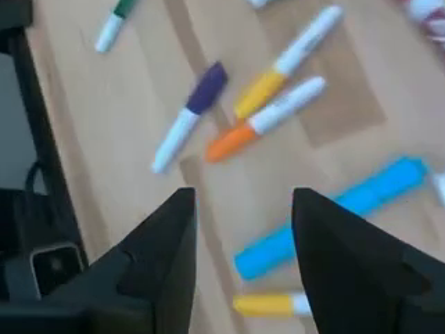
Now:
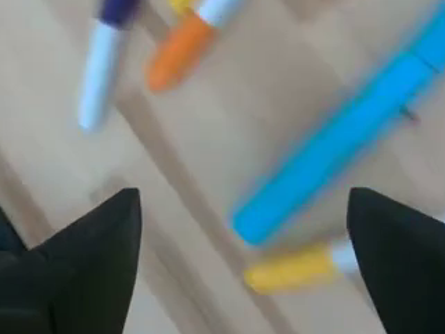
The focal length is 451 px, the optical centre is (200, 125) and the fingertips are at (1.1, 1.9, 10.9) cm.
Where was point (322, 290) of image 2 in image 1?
[282, 323]
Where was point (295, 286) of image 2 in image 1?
[265, 316]
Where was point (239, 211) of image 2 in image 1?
[240, 253]
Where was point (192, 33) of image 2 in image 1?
[243, 133]
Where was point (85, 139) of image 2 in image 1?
[151, 179]
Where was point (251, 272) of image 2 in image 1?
[238, 300]
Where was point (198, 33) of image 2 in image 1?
[248, 134]
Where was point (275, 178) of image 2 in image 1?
[270, 238]
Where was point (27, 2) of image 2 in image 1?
[140, 78]
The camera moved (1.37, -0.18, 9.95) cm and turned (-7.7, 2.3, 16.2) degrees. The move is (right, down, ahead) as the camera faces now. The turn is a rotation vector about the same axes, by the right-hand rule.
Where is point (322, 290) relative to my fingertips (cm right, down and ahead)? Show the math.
In image 1: (282, 323)
Lens distortion: small
Without the rotation = (282, 323) rotated by (7.7, -2.3, -16.2) degrees = (301, 228)
Shift in y = 228 - 290 = -62 px
Pixels from centre = 228 - 125 = 103 px
Depth = (focal length · move down - pixels from centre · move ahead) / shift = (451 · (-0.18) - 103 · 9.95) / (-62) = (-81.18 - 1024.85) / (-62) = -1106.03 / (-62) = 17.8 cm
Right of the camera = (x - centre x) · depth / focal length = (322 - 200) · 17.8 / 451 = 4.8 cm
Down from the camera = (y - centre y) · depth / focal length = (290 - 125) · 17.8 / 451 = 6.5 cm
Offset = (right, down, depth) - fingertips = (4.8, 6.5, 17.8) - (1.1, 1.9, 10.9) = (3.7, 4.6, 6.9) cm
Is that point where the fingertips would close? no
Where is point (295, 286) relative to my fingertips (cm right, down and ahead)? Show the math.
In image 1: (265, 316)
Lens distortion: small
Without the rotation = (265, 316) rotated by (7.7, -2.3, -16.2) degrees = (284, 226)
Shift in y = 226 - 286 = -60 px
Pixels from centre = 226 - 125 = 101 px
Depth = (focal length · move down - pixels from centre · move ahead) / shift = (451 · (-0.18) - 101 · 9.95) / (-60) = (-81.18 - 1004.95) / (-60) = -1086.13 / (-60) = 18.1 cm
Right of the camera = (x - centre x) · depth / focal length = (295 - 200) · 18.1 / 451 = 3.8 cm
Down from the camera = (y - centre y) · depth / focal length = (286 - 125) · 18.1 / 451 = 6.5 cm
Offset = (right, down, depth) - fingertips = (3.8, 6.5, 18.1) - (1.1, 1.9, 10.9) = (2.7, 4.6, 7.2) cm
Is that point where the fingertips would close? no
